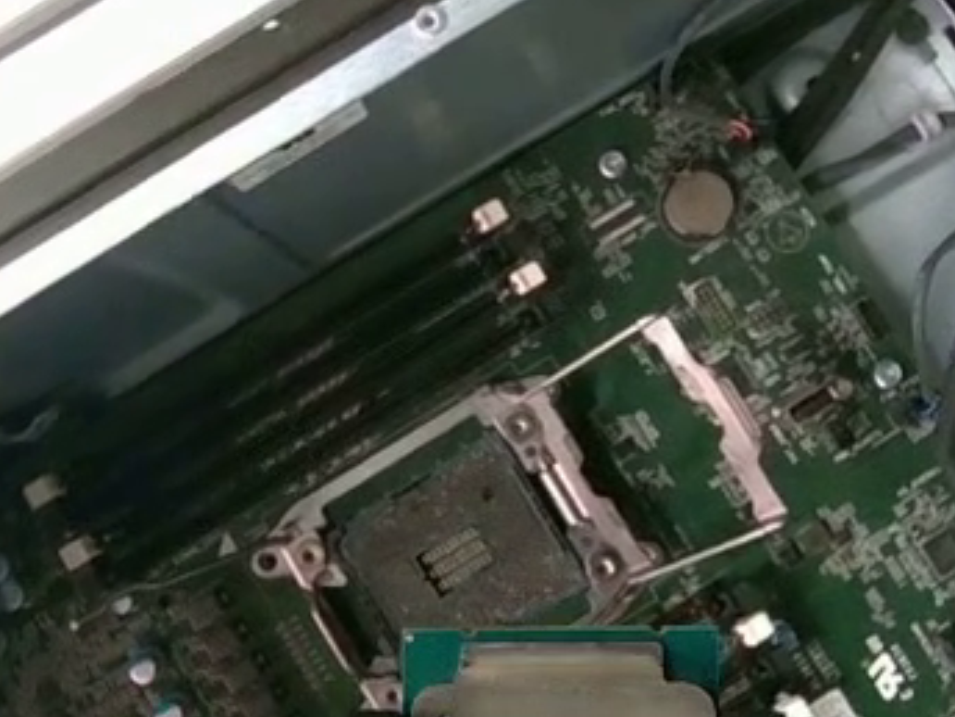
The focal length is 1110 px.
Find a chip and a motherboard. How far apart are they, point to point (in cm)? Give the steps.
Chip: at (462, 554), depth ~ 31.6 cm
Motherboard: at (609, 390), depth ~ 32.1 cm
Difference in the image plane ~ 6.3 cm
Depth difference = 32.1 - 31.6 = 0.5 cm
Straight-line distance = sqrt(difference in the image plane**2 + depth difference**2) = sqrt(6.3**2 + 0.5**2) = 6.3 cm
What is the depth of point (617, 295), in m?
0.32
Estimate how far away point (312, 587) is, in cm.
31.3
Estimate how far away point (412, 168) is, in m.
0.28
